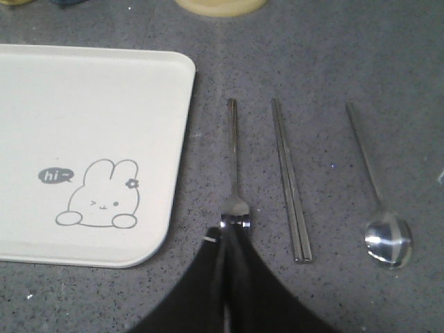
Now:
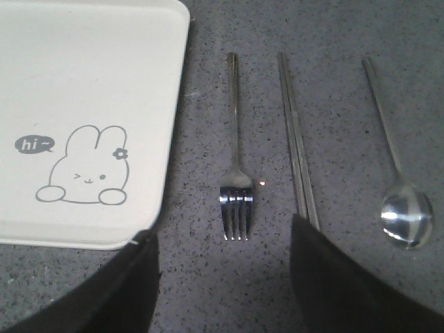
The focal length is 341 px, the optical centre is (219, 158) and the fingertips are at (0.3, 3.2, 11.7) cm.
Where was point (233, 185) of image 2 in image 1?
[232, 211]
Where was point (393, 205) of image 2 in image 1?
[375, 229]
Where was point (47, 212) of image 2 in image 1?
[65, 234]
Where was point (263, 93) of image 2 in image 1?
[259, 132]
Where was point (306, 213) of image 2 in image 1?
[298, 236]
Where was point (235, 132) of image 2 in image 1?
[234, 165]
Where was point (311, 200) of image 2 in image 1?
[302, 224]
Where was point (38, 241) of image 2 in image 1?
[57, 260]
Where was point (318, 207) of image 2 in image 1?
[309, 231]
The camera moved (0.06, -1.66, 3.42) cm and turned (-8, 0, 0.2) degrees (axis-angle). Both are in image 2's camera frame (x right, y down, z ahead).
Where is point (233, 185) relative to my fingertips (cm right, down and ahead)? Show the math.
In image 1: (232, 211)
Lens distortion: small
Corrected for the turn = (232, 211) rotated by (8, 0, -0.2) degrees = (232, 163)
Shift in y = 163 - 185 = -22 px
Pixels from centre = 163 - 158 = 5 px
Depth = (focal length × move down - pixels from centre × move ahead) / shift = (341 × (-1.66) - 5 × 3.42) / (-22) = (-566.06 - 17.1) / (-22) = -583.16 / (-22) = 26.5 cm
Right of the camera = (x - centre x) × depth / focal length = (233 - 219) × 26.5 / 341 = 1.1 cm
Down from the camera = (y - centre y) × depth / focal length = (185 - 158) × 26.5 / 341 = 2.1 cm
From the fingertips = (right, down, depth) - fingertips = (1.1, 2.1, 26.5) - (0.3, 3.2, 11.7) = (0.8, -1.1, 14.8) cm
Between the fingers? no
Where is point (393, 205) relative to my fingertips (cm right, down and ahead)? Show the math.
In image 1: (375, 229)
Lens distortion: small
Corrected for the turn = (375, 229) rotated by (8, 0, -0.2) degrees = (372, 180)
Shift in y = 180 - 205 = -25 px
Pixels from centre = 180 - 158 = 22 px
Depth = (focal length × move down - pixels from centre × move ahead) / shift = (341 × (-1.66) - 22 × 3.42) / (-25) = (-566.06 - 75.24) / (-25) = -641.3 / (-25) = 25.7 cm
Right of the camera ≈ 13.0 cm
Down from the camera ≈ 3.5 cm
From the fingertips = (right, down, depth) - fingertips = (13.0, 3.5, 25.7) - (0.3, 3.2, 11.7) = (12.7, 0.3, 14.0) cm
Between the fingers? no
